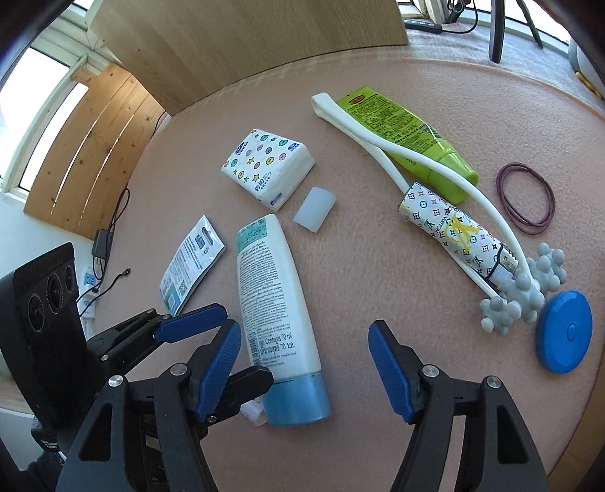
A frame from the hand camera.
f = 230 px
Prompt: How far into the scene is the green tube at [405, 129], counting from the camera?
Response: Looks like 138 mm.

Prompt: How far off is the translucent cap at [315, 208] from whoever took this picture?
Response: The translucent cap at [315, 208] sits about 155 mm away.

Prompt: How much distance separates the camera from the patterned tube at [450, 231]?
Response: 109 mm, roughly.

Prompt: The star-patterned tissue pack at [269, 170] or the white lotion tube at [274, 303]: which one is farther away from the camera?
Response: The star-patterned tissue pack lies farther out.

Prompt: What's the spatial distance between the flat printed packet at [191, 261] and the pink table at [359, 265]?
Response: About 159 mm.

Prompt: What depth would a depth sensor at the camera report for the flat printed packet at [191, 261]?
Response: Close to 210 mm.

